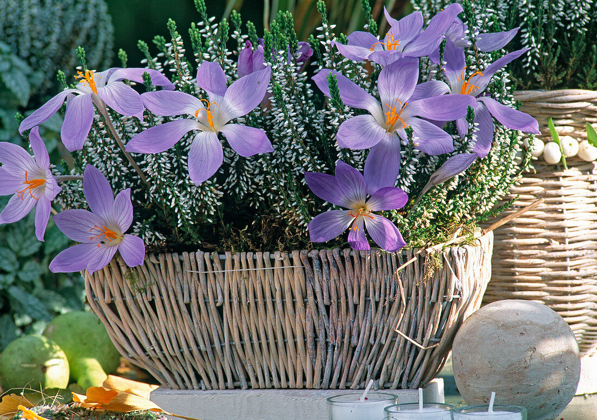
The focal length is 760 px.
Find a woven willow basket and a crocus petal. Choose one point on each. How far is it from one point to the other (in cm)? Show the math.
Woven willow basket: pixel (291, 316), depth: about 48.7 cm
Crocus petal: pixel (161, 137), depth: about 45.3 cm
Gap across the image: about 13.6 cm
Depth gap = 48.7 - 45.3 = 3.4 cm
Distance = sqrt(gap across the image^2 + depth gap^2) = sqrt(13.6^2 + 3.4^2) = 14.0 cm
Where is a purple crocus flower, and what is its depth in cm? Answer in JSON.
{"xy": [394, 118], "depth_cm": 45.3}
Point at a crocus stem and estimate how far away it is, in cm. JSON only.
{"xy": [118, 138], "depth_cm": 48.2}
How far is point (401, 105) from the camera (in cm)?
45.4
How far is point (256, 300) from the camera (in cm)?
49.1
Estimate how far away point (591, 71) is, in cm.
58.1
